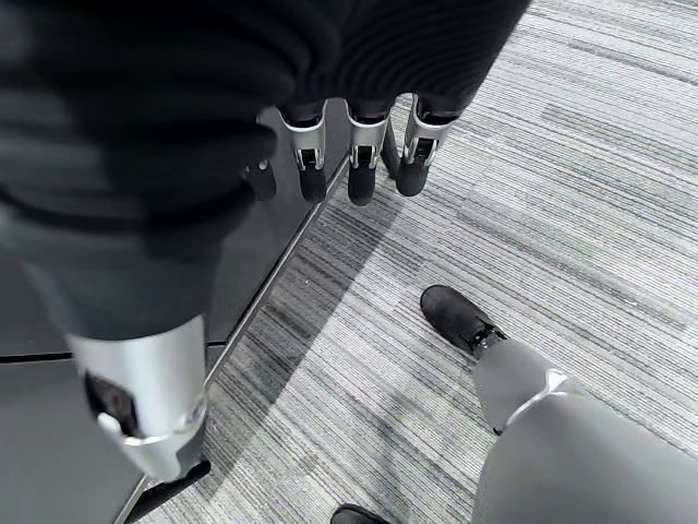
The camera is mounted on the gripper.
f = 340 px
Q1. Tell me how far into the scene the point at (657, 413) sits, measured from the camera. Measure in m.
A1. Approximately 0.479 m.

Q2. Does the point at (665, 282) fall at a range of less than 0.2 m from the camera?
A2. No.

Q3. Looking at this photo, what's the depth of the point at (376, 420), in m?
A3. Approximately 0.587 m.

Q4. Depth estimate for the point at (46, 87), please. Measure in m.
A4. Approximately 0.040 m.

